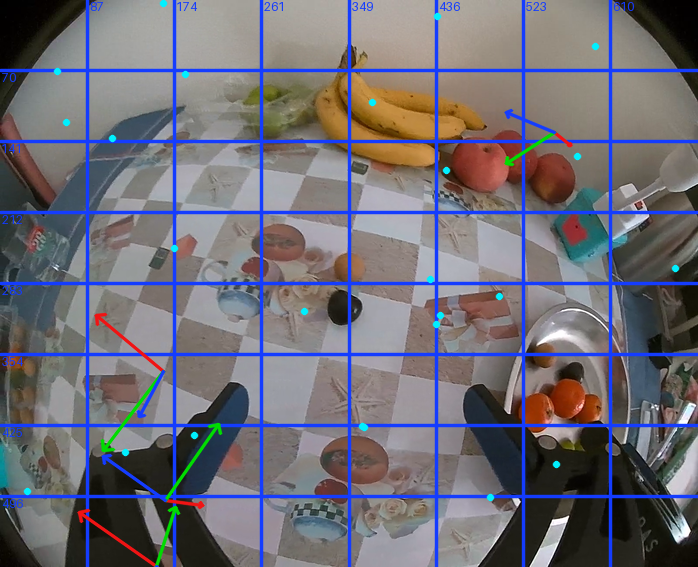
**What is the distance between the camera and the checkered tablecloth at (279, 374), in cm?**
20.5 cm

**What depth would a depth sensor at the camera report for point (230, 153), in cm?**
28.3 cm

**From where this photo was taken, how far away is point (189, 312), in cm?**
21.4 cm

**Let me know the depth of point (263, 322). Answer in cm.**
21.8 cm

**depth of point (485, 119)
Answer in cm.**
31.0 cm

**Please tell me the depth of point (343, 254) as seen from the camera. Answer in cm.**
22.4 cm

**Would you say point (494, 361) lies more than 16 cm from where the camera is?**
Yes

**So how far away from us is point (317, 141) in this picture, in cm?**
30.4 cm

